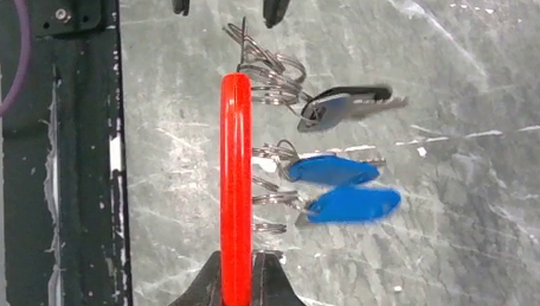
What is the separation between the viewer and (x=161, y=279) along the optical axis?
1.425ft

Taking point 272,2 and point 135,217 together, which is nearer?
point 272,2

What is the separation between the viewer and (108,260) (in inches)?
17.54

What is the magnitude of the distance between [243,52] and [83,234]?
0.21 meters

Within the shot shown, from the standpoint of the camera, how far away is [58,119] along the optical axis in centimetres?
47.9

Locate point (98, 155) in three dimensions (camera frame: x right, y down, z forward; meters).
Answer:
(-0.156, 0.003, 0.467)

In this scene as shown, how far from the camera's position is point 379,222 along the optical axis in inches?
16.25

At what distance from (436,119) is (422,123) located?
1.2 cm

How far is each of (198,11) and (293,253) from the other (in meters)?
0.23

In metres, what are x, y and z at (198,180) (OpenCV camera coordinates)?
(-0.062, 0.025, 0.447)

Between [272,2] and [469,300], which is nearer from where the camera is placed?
[272,2]

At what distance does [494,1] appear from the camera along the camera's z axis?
43.4 centimetres

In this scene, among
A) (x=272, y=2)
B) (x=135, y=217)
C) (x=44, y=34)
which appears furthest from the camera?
(x=44, y=34)

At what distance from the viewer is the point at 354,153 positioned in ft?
1.40

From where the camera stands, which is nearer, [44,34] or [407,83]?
[407,83]

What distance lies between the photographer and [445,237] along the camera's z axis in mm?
402

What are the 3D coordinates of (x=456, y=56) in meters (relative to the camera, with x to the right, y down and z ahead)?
(0.153, -0.078, 0.430)

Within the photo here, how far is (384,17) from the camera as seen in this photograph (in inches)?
17.61

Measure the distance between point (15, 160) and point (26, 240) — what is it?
0.248 feet

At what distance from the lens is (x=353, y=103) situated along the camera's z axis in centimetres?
43.6

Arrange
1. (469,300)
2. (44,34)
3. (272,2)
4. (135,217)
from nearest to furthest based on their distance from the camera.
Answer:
(272,2), (469,300), (135,217), (44,34)

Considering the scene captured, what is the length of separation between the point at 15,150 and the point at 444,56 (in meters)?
0.39

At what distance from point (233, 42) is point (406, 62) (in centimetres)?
15.1
